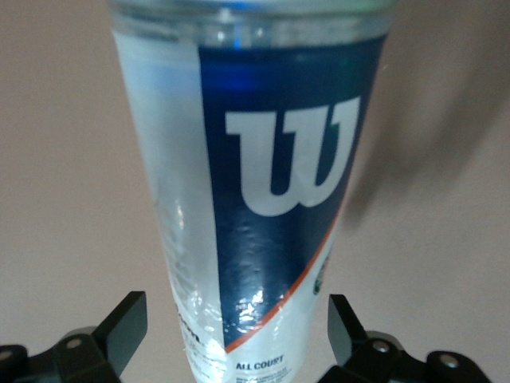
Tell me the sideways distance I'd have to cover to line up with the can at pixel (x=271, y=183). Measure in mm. right 14 mm
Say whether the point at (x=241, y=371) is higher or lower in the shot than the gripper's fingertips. lower
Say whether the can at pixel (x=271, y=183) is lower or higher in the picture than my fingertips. higher
